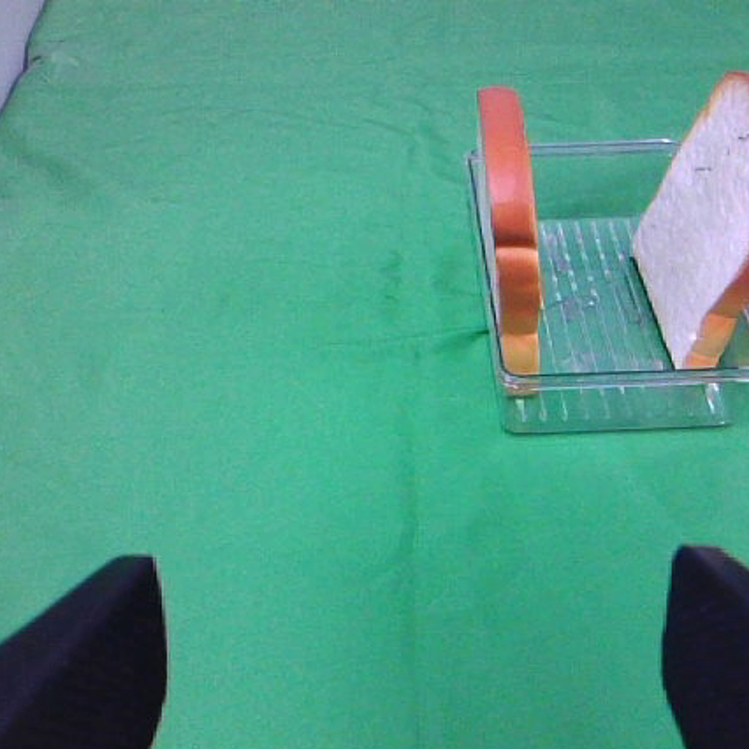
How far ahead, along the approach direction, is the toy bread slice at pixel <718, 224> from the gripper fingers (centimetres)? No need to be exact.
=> about 33 centimetres
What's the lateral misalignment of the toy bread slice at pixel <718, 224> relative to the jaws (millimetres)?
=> 156 millimetres to the right
